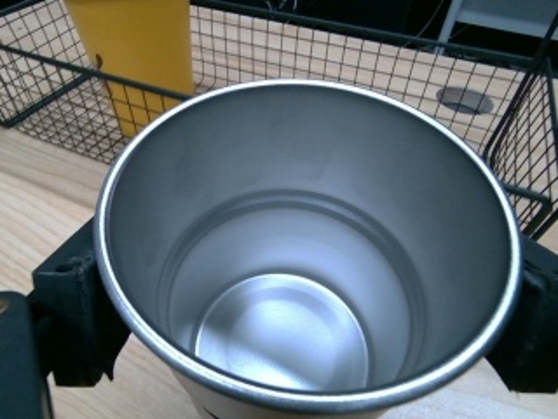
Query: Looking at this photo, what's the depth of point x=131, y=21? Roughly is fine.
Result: 21 cm
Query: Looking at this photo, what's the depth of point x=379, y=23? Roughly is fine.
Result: 154 cm
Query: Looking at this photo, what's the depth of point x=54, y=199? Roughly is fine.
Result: 25 cm
